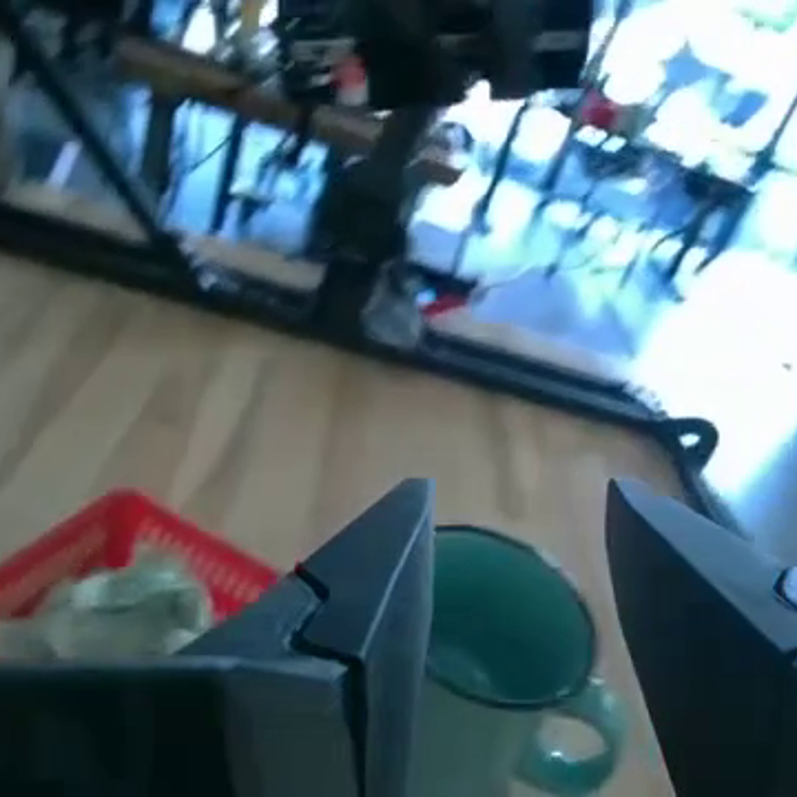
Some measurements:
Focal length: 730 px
### Moving forward 4 in along where it's aimed, does the hand stay short of the cup? Answer yes or no.
Yes

